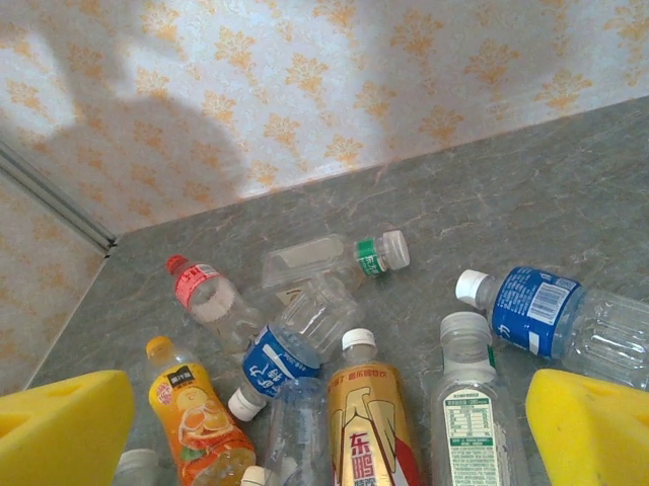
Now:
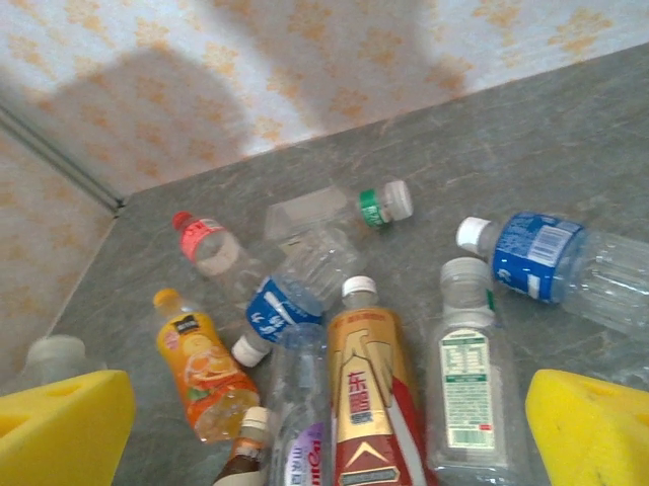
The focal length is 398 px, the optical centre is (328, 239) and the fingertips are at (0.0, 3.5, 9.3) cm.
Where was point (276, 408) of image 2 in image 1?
[275, 468]
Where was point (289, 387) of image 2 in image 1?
[288, 445]
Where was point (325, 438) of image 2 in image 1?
out of view
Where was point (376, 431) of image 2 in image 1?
out of view
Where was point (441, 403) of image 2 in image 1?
[447, 468]
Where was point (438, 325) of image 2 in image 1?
[439, 381]
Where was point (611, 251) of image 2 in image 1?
[609, 310]
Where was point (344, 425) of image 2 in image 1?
out of view
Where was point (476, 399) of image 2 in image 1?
[483, 465]
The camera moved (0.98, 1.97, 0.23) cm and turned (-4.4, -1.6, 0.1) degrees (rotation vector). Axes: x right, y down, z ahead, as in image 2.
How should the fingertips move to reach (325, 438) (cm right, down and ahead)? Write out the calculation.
Match in image 1: out of view, so can't triangulate
Depth ≈ 30.0 cm
Right of the camera ≈ -0.3 cm
Down from the camera ≈ 15.2 cm
Offset = (right, down, depth) − fingertips = (-0.3, 15.2, 30.0) − (0.0, 3.5, 9.3) = (-0.3, 11.7, 20.7) cm
Is that point where the fingertips would close? no
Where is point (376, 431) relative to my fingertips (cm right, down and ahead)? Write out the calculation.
Match in image 1: out of view, so can't triangulate
Depth ≈ 25.7 cm
Right of the camera = (x − centre x) × depth ÷ focal length = (376 − 328) × 25.7 ÷ 398 = 3.1 cm
Down from the camera = (y − centre y) × depth ÷ focal length = (431 − 239) × 25.7 ÷ 398 = 12.4 cm
Offset = (right, down, depth) − fingertips = (3.1, 12.4, 25.7) − (0.0, 3.5, 9.3) = (3.1, 8.9, 16.4) cm
Is that point where the fingertips would close? no
